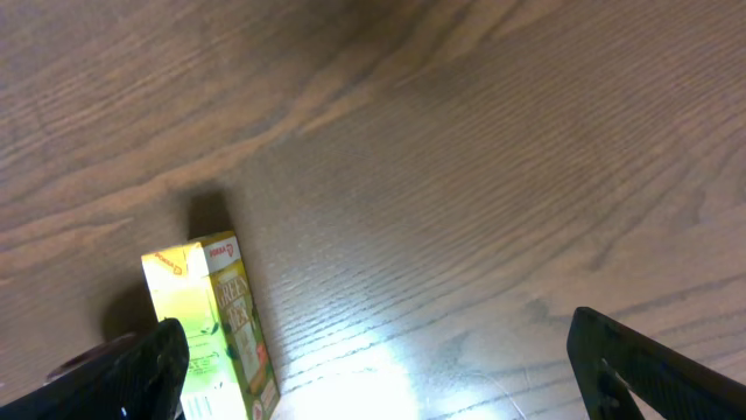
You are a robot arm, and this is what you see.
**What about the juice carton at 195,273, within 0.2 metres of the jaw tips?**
yes

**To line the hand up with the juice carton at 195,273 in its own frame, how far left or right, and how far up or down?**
0.103 metres to the left, 0.056 metres down

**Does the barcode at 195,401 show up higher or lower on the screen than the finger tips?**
lower

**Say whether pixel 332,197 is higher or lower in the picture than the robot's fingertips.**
higher

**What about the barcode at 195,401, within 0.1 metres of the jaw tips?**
no

